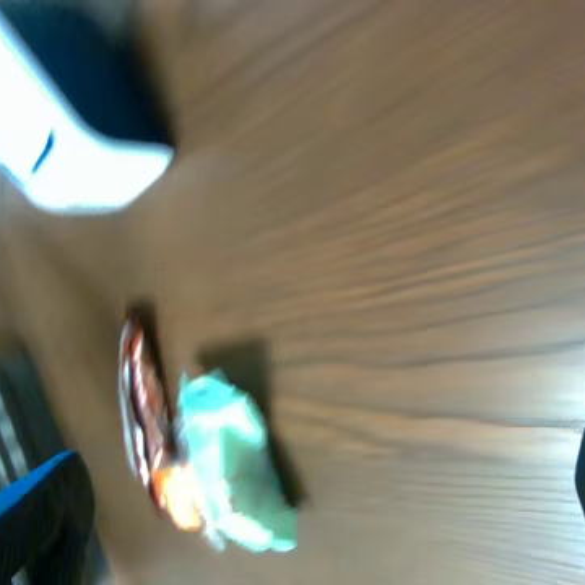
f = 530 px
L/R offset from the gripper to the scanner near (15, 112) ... left by 0.175 meters
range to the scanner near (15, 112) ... 0.299 meters
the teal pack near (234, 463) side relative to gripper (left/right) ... left
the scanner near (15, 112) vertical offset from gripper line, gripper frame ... up by 0.039 meters
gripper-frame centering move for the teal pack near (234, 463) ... left by 0.052 meters; down by 0.159 meters
